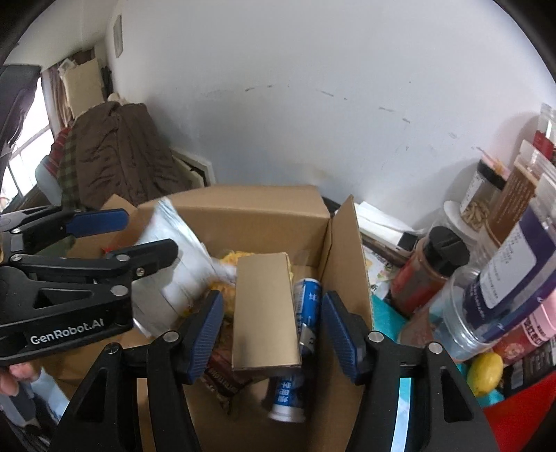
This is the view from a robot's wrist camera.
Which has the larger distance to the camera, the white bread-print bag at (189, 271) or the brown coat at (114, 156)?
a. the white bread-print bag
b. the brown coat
b
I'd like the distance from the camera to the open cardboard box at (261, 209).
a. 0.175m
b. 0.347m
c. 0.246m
c
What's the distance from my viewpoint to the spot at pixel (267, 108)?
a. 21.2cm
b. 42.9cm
b
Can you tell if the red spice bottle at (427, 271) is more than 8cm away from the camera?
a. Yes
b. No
a
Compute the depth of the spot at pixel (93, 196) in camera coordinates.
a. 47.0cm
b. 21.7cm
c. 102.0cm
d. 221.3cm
a
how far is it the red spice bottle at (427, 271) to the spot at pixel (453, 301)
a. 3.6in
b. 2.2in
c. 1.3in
b
